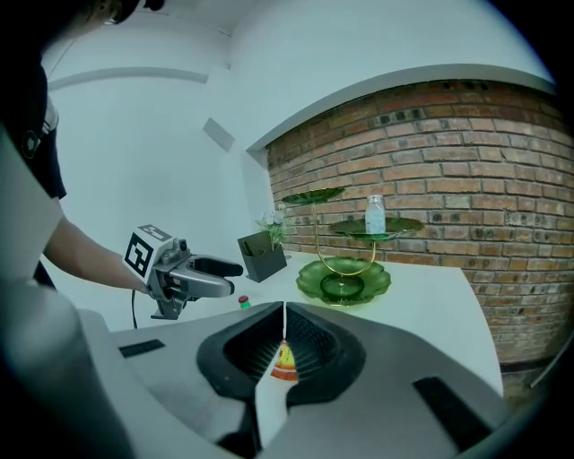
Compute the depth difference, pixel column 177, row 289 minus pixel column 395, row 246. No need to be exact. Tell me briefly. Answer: Around -329 millimeters, I think.
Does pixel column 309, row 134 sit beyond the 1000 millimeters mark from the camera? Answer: nope
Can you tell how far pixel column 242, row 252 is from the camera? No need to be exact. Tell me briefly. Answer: About 483 millimeters.
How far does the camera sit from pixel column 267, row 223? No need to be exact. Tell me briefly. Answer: 575 millimeters, roughly.
